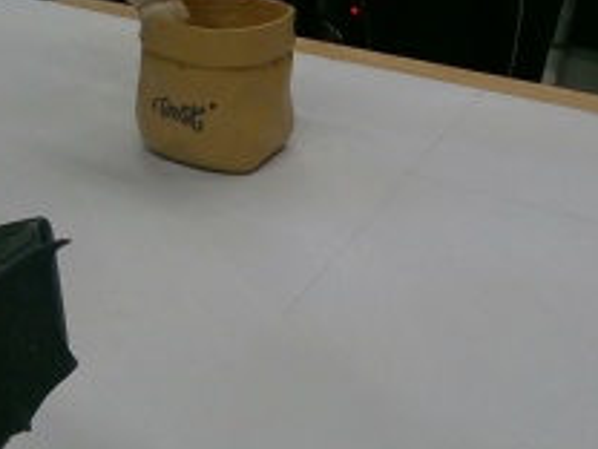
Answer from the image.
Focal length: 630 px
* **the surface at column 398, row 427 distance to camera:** 192 millimetres
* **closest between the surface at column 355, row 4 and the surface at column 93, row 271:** The surface at column 93, row 271
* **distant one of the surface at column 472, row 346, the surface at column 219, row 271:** The surface at column 219, row 271
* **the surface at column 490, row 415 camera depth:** 196 millimetres
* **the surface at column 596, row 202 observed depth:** 310 millimetres
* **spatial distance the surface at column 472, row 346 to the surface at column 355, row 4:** 1923 millimetres
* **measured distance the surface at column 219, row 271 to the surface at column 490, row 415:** 119 millimetres
